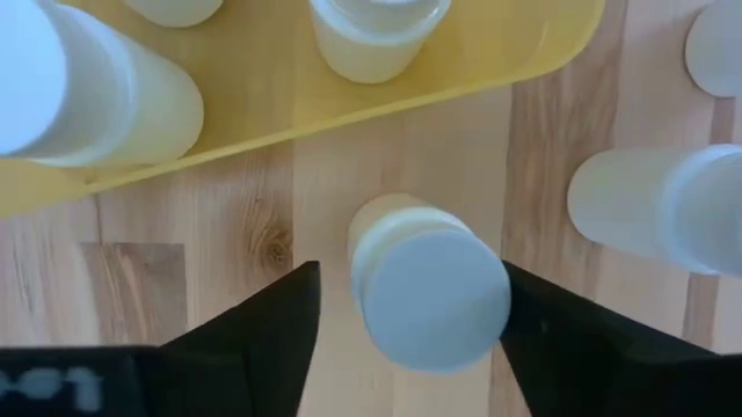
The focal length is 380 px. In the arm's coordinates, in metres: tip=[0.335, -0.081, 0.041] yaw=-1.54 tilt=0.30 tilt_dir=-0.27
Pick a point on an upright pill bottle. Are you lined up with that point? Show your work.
Upright pill bottle: at (428, 284)
Going straight down, the gripper lands at: (408, 278)
Error right in the picture ≈ 0.000 m
Error up in the picture ≈ 0.004 m
Picture right, in the arm's axes = (cos(yaw), sin(yaw)) = (cos(-1.54), sin(-1.54)) = (0.031, -1.000)
Picture up, in the arm's axes = (-sin(yaw), cos(yaw)) = (1.000, 0.031)
Move = error right × picture right + error up × picture up = 0.000 × (0.031, -1.000) + 0.004 × (1.000, 0.031) = (0.004, 0.000) m
New position = tip + move = (0.335, -0.081) + (0.004, 0.000) = (0.339, -0.081) m
Distance to move = √(0.004² + 0.000²) = 0.004 m
Lined up (within 0.02 m)? 0.004 < 0.02, so yes
